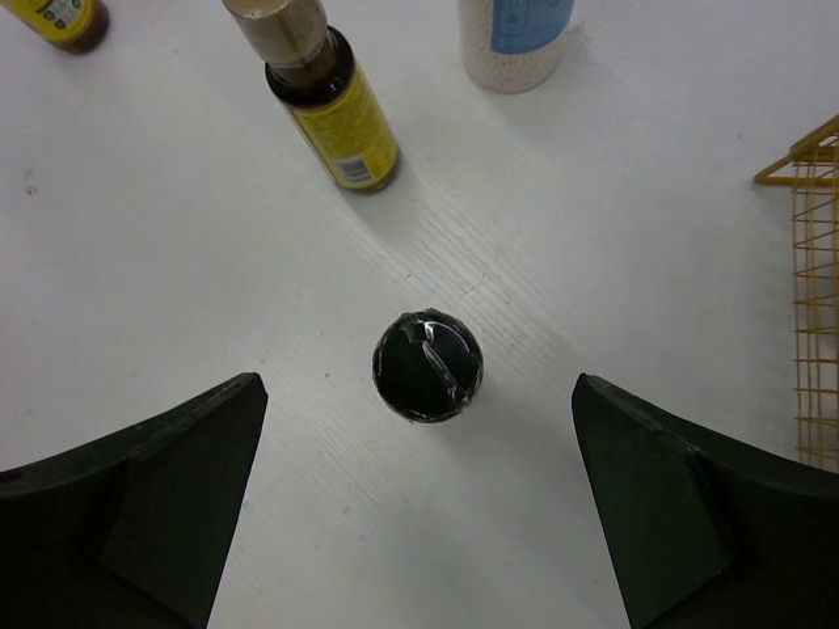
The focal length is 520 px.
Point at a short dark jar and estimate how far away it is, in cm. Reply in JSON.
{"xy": [428, 366], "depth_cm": 18.5}
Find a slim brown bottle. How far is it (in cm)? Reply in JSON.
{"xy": [328, 105], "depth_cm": 20.9}
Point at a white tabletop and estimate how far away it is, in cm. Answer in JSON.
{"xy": [197, 262], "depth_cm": 31.4}
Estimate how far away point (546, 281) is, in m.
0.290
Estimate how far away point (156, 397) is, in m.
0.309
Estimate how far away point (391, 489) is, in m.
0.289
